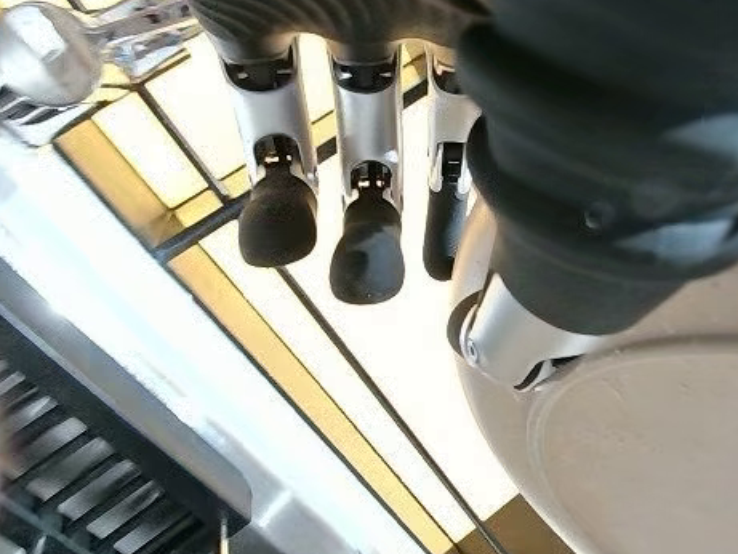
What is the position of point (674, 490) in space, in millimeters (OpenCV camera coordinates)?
(80, 56, 126)

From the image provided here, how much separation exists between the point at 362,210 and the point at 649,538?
0.427 ft

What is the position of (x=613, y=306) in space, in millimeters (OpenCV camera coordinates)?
(37, 5, 73)

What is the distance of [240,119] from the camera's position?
0.135 metres

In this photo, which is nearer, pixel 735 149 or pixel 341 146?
pixel 735 149

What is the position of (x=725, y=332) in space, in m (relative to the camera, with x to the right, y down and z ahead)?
(0.068, 0.010, 0.090)

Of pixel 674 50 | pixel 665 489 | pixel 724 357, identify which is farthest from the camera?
pixel 665 489

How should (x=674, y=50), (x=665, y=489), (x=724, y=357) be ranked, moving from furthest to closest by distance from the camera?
(x=665, y=489) > (x=724, y=357) > (x=674, y=50)

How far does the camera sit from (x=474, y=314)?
0.347ft

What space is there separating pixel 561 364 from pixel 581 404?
0.016 metres

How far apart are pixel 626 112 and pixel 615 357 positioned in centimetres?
7.6

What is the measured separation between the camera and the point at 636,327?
0.329ft

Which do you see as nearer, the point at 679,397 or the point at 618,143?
the point at 618,143

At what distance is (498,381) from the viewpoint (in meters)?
0.122

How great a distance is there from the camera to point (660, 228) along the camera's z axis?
59mm

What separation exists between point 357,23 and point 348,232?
0.210 feet

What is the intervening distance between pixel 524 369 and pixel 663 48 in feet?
0.237

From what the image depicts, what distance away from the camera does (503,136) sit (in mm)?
61

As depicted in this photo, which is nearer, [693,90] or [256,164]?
[693,90]

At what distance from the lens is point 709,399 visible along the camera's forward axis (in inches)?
3.97

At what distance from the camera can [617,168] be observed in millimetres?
54

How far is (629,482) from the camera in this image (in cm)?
13.5

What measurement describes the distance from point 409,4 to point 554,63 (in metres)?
0.032
